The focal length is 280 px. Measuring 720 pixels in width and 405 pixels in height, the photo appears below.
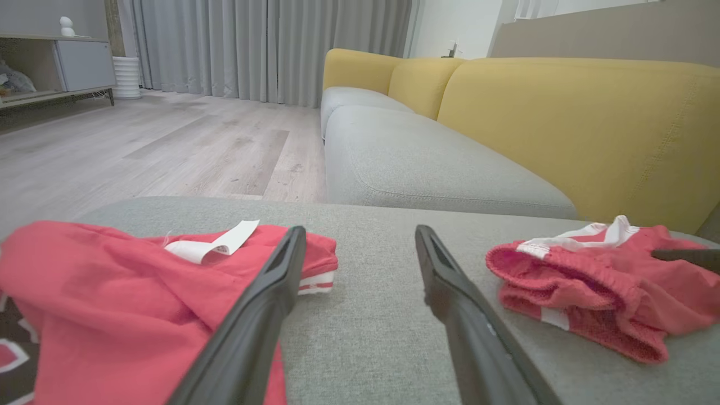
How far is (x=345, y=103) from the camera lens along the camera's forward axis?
4.971 feet

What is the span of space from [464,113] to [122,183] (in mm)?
1502

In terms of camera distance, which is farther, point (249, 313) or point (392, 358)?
point (392, 358)

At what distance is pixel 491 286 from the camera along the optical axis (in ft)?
0.81

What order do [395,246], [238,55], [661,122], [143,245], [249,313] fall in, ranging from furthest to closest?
[238,55] > [661,122] > [395,246] > [143,245] > [249,313]

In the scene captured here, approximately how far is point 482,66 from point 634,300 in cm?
131.1

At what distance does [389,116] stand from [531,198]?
0.74m

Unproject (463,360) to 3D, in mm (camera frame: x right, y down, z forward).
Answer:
(26, 37, 68)

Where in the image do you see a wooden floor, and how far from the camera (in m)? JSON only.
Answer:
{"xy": [140, 147], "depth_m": 1.454}

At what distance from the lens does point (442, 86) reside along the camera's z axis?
151.5cm

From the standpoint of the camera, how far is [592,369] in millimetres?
182

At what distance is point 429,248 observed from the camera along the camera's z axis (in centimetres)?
9.5

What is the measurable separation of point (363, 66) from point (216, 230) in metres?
2.62

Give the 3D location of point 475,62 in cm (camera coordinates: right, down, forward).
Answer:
(55.0, -73.0, 129.4)

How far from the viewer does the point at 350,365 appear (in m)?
0.17

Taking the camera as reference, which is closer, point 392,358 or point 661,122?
point 392,358

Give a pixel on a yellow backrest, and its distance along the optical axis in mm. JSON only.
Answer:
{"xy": [563, 123], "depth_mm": 751}

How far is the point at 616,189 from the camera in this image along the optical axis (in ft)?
2.00

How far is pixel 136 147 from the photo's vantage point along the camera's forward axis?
1444 millimetres
